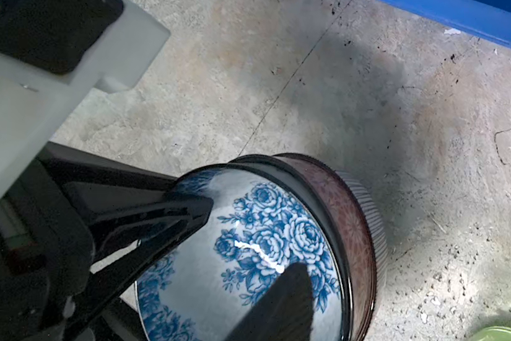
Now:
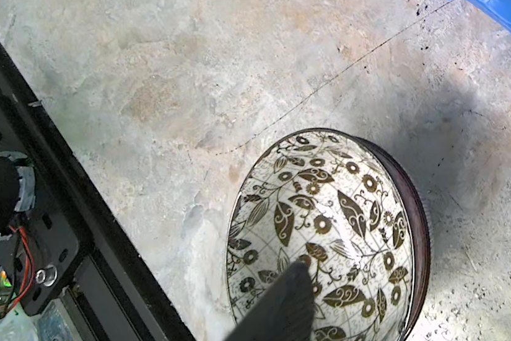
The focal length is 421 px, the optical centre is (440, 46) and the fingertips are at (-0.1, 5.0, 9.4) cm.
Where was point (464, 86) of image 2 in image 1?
[391, 66]
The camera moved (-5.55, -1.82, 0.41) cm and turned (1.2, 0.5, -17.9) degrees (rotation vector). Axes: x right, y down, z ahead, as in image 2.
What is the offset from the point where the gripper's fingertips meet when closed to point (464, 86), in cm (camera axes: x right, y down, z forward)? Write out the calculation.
Same point in image 1: (391, 66)
Lens distortion: small
Without the rotation = (391, 66) rotated by (-1.2, -0.5, 17.9) degrees = (382, 58)
Shift in x = 382 - 464 = -82 px
Pixels from centre = 382 - 440 = -58 px
Depth = (focal length * move right - pixels from centre * move ahead) / shift = (421 * (-5.55) - (-58) * 0.41) / (-82) = (-2336.55 - (-23.78)) / (-82) = -2312.77 / (-82) = 28.2 cm
Right of the camera ~ 1.6 cm
Down from the camera ~ 2.5 cm
From the fingertips = (right, down, depth) - fingertips = (1.6, 2.5, 28.2) - (-0.1, 5.0, 9.4) = (1.7, -2.5, 18.8) cm
If I closed now, would that point be between the fingertips? no
